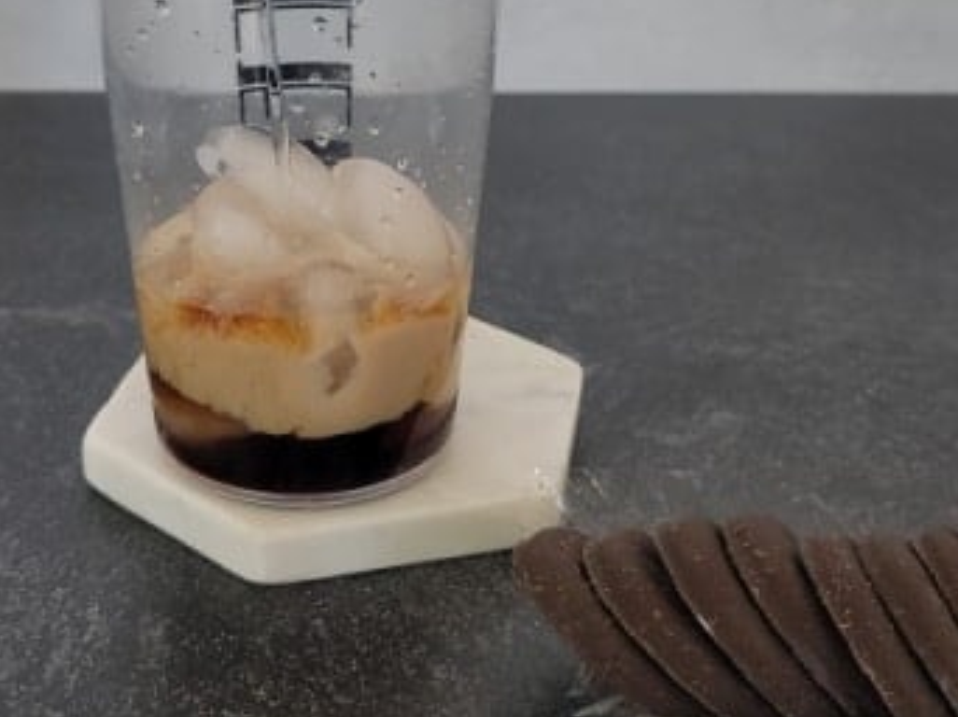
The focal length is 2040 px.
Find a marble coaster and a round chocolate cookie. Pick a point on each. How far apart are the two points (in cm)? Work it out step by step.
Marble coaster: at (390, 525), depth ≈ 43.7 cm
Round chocolate cookie: at (945, 651), depth ≈ 36.5 cm
Offset in the image plane ≈ 10.1 cm
Depth offset = 43.7 - 36.5 = 7.2 cm
Total distance = √(offset in the image plane² + depth offset²) = √(10.1² + 7.2²) = 12.4 cm
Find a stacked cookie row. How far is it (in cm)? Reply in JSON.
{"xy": [858, 628], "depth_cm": 36.6}
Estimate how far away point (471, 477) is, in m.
0.45
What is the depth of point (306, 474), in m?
0.44
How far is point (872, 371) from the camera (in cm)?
53.2
